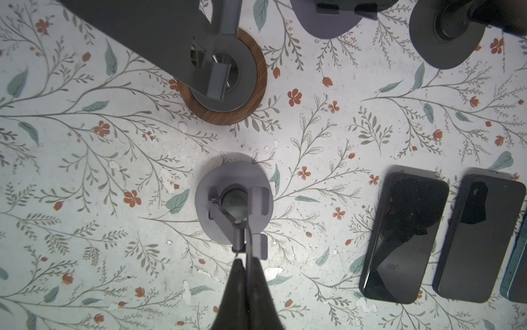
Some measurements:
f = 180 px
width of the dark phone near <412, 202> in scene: 7.4 cm.
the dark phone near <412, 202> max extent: 14.6 cm.
